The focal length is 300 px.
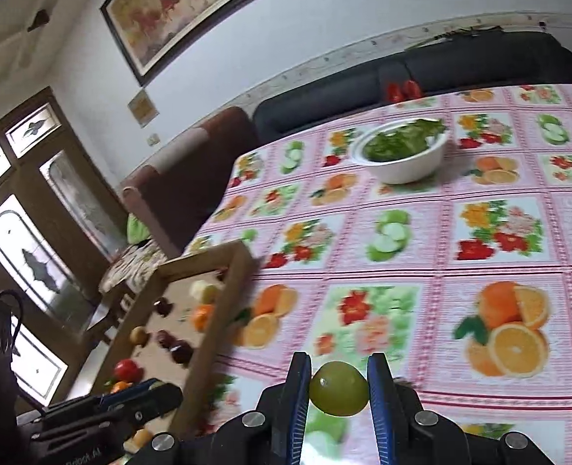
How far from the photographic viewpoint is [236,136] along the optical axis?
1.877 m

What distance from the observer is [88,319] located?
104.32 inches

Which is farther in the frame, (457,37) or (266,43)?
(266,43)

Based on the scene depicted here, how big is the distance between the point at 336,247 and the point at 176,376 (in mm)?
246

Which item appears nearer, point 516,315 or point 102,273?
point 516,315

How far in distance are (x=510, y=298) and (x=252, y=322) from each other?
0.265m

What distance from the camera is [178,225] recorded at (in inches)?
59.90

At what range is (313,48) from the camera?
1.565m

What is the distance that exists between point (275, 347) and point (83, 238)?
10.814 ft

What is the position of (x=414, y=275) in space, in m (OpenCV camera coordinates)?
(0.121, 0.039, 0.265)

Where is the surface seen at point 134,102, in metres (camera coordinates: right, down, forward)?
(-1.386, -1.202, 2.314)

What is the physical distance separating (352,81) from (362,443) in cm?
158.2

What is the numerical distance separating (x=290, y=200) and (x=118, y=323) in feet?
5.320

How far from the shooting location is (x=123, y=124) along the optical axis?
2532 mm

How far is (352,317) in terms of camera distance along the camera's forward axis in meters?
0.265

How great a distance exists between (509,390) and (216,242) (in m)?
0.503

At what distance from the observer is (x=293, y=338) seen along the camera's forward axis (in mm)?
280

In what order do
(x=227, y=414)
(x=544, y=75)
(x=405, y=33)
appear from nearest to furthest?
(x=227, y=414), (x=544, y=75), (x=405, y=33)

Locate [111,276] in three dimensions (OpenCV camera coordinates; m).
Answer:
(-1.560, 0.315, 2.341)

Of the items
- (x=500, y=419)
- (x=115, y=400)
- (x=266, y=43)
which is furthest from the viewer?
(x=266, y=43)

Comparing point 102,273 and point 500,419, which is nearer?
point 500,419

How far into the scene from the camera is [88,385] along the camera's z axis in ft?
6.853

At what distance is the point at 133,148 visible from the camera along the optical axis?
2.710 m
